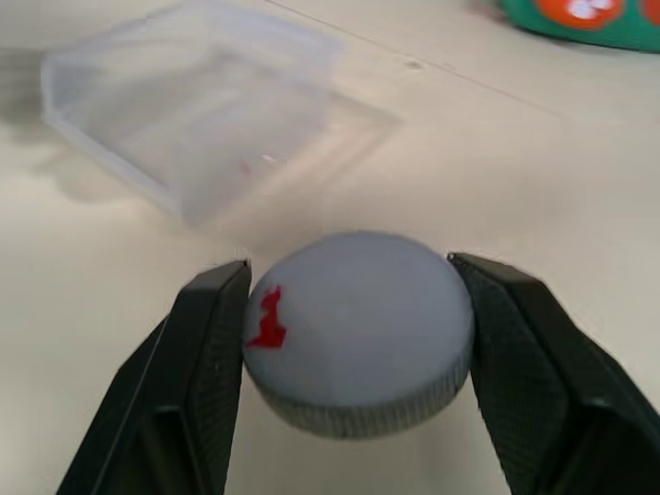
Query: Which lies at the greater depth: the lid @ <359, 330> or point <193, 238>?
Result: Point <193, 238>
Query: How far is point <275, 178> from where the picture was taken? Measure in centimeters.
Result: Approx. 22.6cm
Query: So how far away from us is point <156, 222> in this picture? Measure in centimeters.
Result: Approx. 20.1cm
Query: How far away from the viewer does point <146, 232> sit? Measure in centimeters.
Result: Approx. 19.6cm
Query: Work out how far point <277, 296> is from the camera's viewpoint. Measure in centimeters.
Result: Approx. 8.7cm
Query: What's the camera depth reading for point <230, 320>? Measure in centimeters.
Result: Approx. 7.8cm
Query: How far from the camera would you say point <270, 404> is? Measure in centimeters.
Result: Approx. 7.9cm
